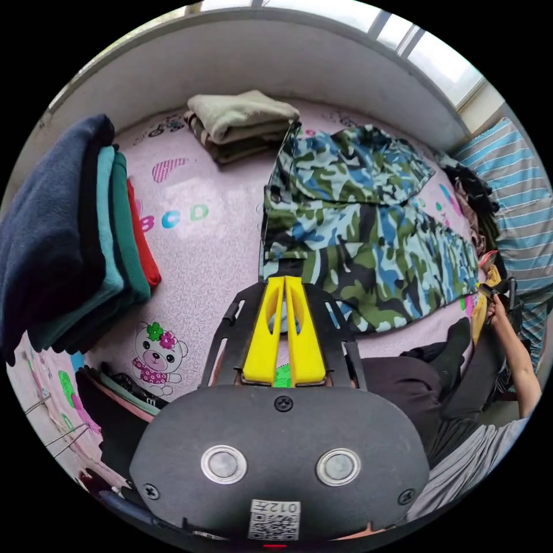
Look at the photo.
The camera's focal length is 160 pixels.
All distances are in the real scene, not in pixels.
How far from the point at (363, 237) is the point at (217, 321)? Answer in a sentence.
The 3D distance between the point at (217, 321) and the point at (363, 237) comes to 34.0 cm.
Measured from the camera, is the point at (358, 145) farther than the point at (335, 361)?
yes
I'm wondering how far the point at (400, 299) is from the point at (385, 300). Answer in a sentence.
A straight line from the point at (385, 300) to the point at (400, 299) would be 5.6 cm long.
What distance separates the point at (358, 145) from the point at (335, 361)? Answer in a sentence.
Measured in 3D, the distance from the point at (358, 145) to the point at (335, 361) is 57.8 cm.
quick q: the point at (217, 321) farther from cam than the point at (400, 299)?
no
Given 50 cm, is the point at (216, 213) nearer the camera than that?
yes
